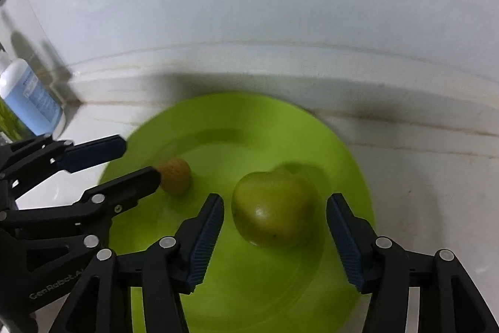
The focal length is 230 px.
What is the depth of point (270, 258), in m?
0.133
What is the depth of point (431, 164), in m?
0.166
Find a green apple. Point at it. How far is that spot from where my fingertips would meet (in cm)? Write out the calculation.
Where the fingertips would meet: pixel (277, 199), depth ≈ 12.9 cm
Green apple: pixel (274, 203), depth ≈ 11.5 cm
Forward = object depth - fingertip depth = 11.5 - 12.9 = -1.4 cm
Right of the fingertips ≈ -0.1 cm
Down from the fingertips ≈ -0.2 cm
Total distance = sqrt(forward^2 + right^2 + down^2) = sqrt((-1.4)^2 + (-0.1)^2 + (-0.2)^2) = 1.4 cm
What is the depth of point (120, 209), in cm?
10.3
